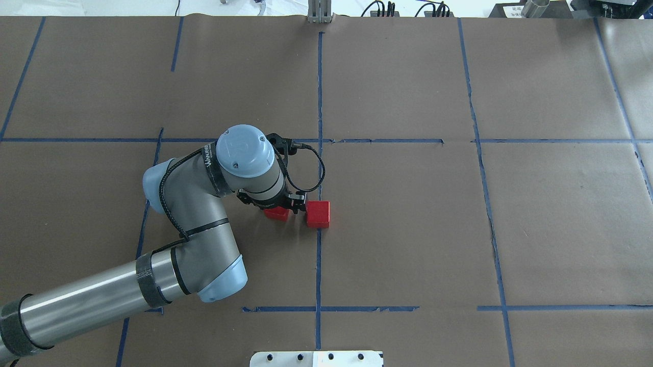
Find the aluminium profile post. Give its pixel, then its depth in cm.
(319, 11), 99.2 cm
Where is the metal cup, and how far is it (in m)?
(532, 8), 1.075 m
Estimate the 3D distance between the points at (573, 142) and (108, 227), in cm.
114.3
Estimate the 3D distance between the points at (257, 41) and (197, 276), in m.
0.728
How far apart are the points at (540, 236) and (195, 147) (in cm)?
84.8
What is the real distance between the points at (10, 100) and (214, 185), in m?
0.805
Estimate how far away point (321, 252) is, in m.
0.796
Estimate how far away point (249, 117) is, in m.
0.924
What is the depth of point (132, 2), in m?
1.201
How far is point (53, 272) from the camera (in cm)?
77.5
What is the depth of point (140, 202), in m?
0.831
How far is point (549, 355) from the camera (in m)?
0.732
